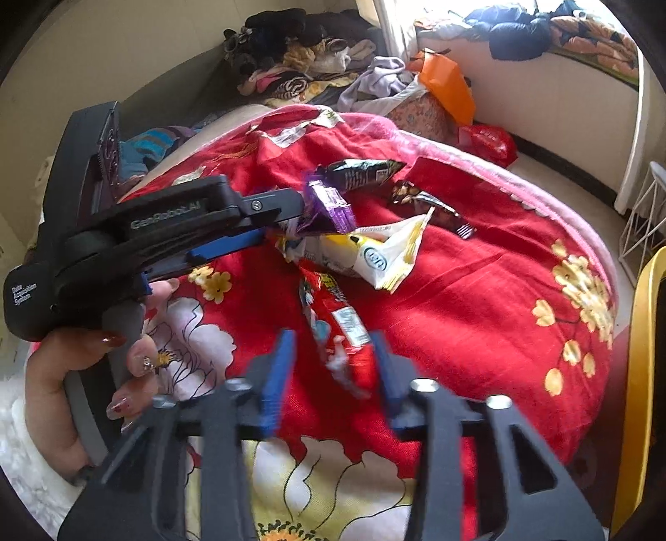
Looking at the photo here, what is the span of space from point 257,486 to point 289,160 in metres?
0.27

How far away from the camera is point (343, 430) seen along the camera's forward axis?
0.336 feet

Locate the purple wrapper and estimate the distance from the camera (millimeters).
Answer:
(329, 204), 148 millimeters

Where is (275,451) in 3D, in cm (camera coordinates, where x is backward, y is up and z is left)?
(-10.6, -9.2, 2.9)

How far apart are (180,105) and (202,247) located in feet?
6.70

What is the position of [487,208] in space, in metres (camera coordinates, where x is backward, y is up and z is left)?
(-0.180, 0.054, -0.130)

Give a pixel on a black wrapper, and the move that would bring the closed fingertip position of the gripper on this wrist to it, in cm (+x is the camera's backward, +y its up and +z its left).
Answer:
(362,172), offset (-5.0, 11.1, -2.2)

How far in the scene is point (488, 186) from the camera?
7.12 inches

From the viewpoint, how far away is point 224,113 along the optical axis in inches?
56.72

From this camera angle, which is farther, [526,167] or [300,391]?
[526,167]

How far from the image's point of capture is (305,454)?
0.11 m

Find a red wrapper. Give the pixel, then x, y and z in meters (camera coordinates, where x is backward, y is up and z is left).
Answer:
(336, 325), at (-0.116, -0.024, -0.003)

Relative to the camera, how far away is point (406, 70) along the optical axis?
1.04m

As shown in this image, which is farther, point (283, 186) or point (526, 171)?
point (526, 171)

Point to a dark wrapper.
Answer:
[433, 208]

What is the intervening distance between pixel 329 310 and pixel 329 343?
19mm

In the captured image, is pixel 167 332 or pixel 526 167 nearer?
pixel 167 332

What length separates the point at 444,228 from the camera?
0.18 metres

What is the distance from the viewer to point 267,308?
0.17m

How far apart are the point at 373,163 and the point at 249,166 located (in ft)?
0.76

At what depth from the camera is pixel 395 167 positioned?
196 millimetres
